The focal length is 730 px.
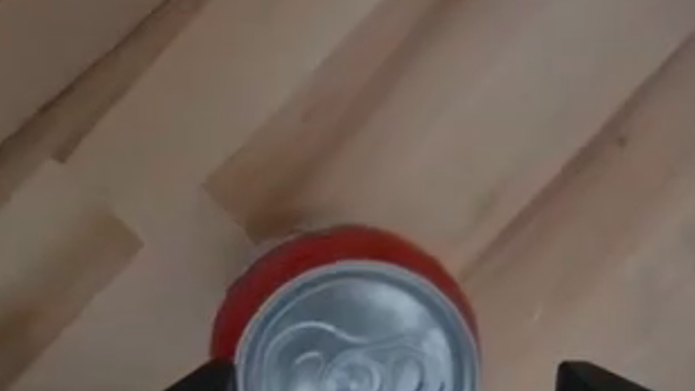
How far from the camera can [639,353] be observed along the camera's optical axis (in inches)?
11.59

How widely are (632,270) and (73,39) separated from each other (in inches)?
9.05

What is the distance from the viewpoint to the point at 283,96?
27.3cm

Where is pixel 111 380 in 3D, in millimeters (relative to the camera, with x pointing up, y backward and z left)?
(-69, -267, 88)

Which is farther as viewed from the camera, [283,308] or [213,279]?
[213,279]

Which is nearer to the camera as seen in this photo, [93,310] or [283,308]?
[283,308]

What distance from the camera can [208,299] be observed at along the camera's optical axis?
0.891 ft

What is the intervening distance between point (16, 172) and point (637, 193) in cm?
23.5

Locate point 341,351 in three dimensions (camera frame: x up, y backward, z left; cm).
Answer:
(-3.4, -15.5, 0.1)

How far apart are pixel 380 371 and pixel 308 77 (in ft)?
0.48

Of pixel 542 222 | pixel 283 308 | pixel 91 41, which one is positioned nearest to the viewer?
pixel 283 308

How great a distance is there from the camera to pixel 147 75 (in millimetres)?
267

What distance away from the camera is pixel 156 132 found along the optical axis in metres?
0.27

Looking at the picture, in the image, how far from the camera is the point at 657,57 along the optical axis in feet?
0.96

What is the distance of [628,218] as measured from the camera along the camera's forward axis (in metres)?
0.29

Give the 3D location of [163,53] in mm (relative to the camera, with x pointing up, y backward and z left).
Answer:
(50, -267, 66)

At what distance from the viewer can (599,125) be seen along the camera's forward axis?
0.949 feet

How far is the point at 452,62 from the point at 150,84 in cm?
11.2

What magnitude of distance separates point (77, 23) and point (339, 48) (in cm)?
9.3

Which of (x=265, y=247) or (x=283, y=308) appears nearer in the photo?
(x=283, y=308)

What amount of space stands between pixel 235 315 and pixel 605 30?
19.8cm

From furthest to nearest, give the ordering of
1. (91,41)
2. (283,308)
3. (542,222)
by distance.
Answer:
(542,222)
(91,41)
(283,308)

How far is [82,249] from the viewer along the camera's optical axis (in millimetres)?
265
